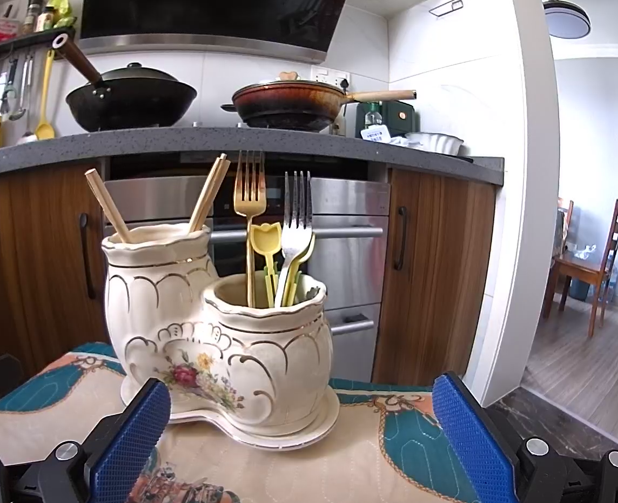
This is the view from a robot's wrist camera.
Am I right that point <49, 233> is closer to the camera than the holder at pixel <220, 341>, or not? no
Estimate how far from the lens point <407, 275> is. (in centimeters) Round it. 82 cm
Note to self: check how much farther point <227, 83> is from the camera than point <98, 313>. (in centimeters) Round it. 55 cm
How far back from the lens is point <159, 199>? (in centimeters) Round it. 54 cm
Judge whether point <490, 160> lies more than 60 cm away from the camera. yes
Give the 3D distance separating the holder at pixel <220, 341> and point <159, 199>. (in centimeters) Round it. 43 cm
Tell me if point <405, 54> is beyond 80 cm from the camera. yes
